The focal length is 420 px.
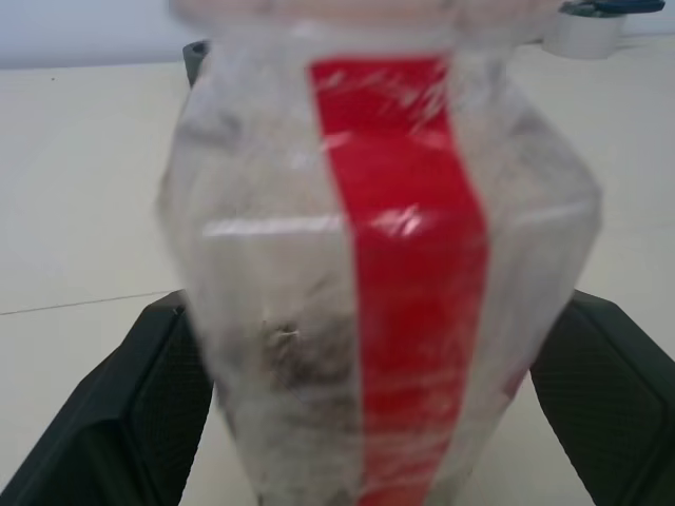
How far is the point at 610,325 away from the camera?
70 mm

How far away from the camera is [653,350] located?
0.217 feet

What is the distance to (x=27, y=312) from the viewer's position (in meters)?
0.198

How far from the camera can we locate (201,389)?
0.077 metres

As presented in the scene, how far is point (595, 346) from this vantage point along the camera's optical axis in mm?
70

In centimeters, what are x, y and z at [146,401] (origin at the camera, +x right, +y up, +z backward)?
(-2.8, -2.2, -6.0)

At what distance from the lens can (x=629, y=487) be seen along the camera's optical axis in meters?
0.062

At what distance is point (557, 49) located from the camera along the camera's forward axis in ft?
1.637

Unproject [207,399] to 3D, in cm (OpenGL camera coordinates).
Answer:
(-2.5, -2.8, -7.9)

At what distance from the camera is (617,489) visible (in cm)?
6.4

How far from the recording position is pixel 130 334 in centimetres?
7.0

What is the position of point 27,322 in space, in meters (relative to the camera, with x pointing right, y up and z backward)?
(-0.146, -0.032, -0.193)

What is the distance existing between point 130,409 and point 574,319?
2.94 inches
